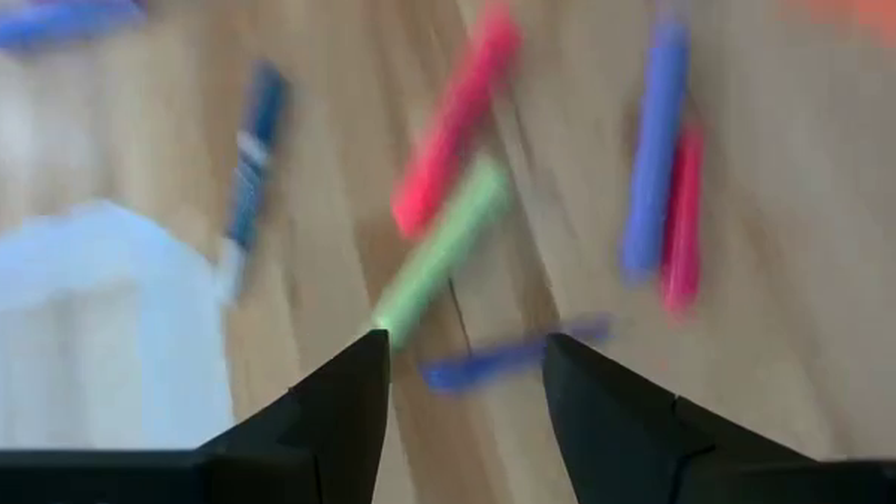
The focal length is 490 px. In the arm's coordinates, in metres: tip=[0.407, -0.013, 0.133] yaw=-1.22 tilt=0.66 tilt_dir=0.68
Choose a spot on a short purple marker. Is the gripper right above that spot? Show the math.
Short purple marker: pixel (511, 356)
Where the gripper would land: (520, 383)
Gap right in the picture ≈ -0.003 m
Gap up in the picture ≈ 0.013 m
Picture right, in the arm's axes = (cos(yaw), sin(yaw)) = (cos(-1.22), sin(-1.22)) = (0.344, -0.939)
Picture up, in the arm's axes = (-sin(yaw), cos(yaw)) = (0.939, 0.344)
Move = gap right · picture right + gap up · picture up = -0.003 · (0.344, -0.939) + 0.013 · (0.939, 0.344) = (0.011, 0.007) m
Goal = tip + move = (0.407, -0.013) + (0.011, 0.007) = (0.418, -0.006) m
Distance to move = √(0.011² + 0.007²) = 0.013 m
Lined up (within 0.02 m)? 0.013 < 0.02, so yes
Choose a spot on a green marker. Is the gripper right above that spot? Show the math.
Green marker: pixel (436, 254)
Where the gripper would land: (520, 383)
Gap right in the picture ≈ -0.034 m
Gap up in the picture ≈ 0.058 m
Picture right, in the arm's axes = (cos(yaw), sin(yaw)) = (cos(-1.22), sin(-1.22)) = (0.344, -0.939)
Picture up, in the arm's axes = (-sin(yaw), cos(yaw)) = (0.939, 0.344)
Move = gap right · picture right + gap up · picture up = -0.034 · (0.344, -0.939) + 0.058 · (0.939, 0.344) = (0.043, 0.052) m
Goal = tip + move = (0.407, -0.013) + (0.043, 0.052) = (0.450, 0.039) m
Distance to move = √(0.043² + 0.052²) = 0.067 m
Lined up (within 0.02 m)? 0.067 ≥ 0.02, so no
